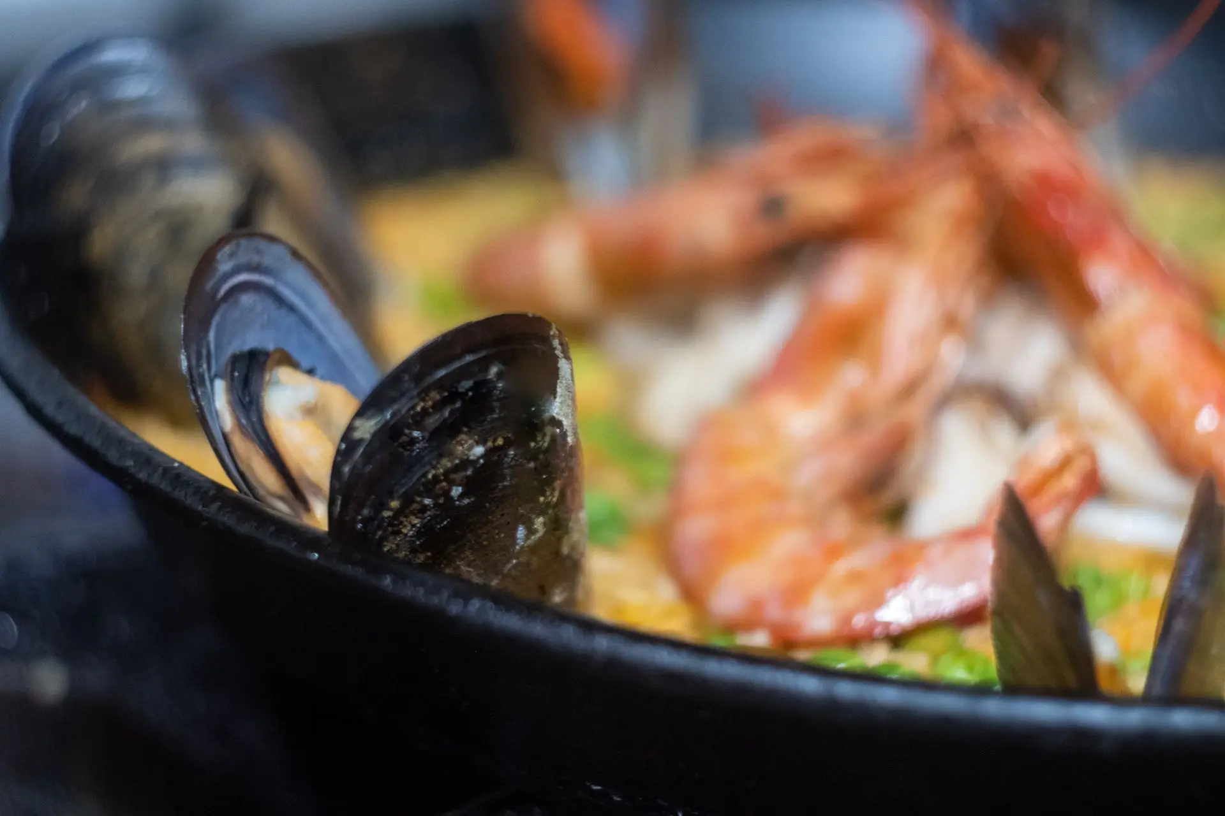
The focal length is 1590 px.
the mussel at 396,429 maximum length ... 6.1 centimetres
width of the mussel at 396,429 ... 3.4 centimetres
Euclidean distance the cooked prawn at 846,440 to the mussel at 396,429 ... 11.7 centimetres
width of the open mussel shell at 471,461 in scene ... 3.2 centimetres
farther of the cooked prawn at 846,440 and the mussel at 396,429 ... the cooked prawn
